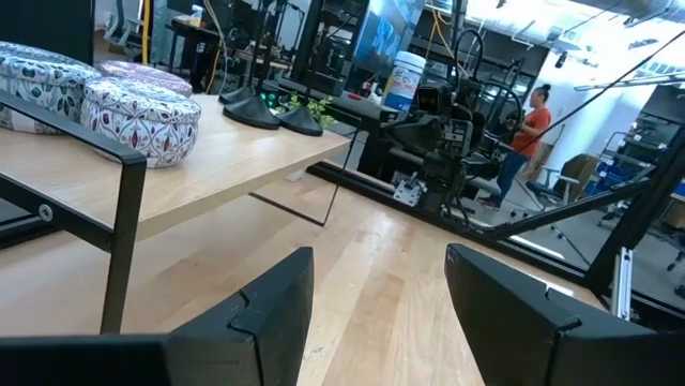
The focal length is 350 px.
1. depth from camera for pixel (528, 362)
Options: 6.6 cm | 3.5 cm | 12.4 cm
6.6 cm
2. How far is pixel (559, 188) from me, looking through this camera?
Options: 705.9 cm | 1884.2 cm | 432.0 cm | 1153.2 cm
432.0 cm
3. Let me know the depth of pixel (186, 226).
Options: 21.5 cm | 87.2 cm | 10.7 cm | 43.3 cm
43.3 cm
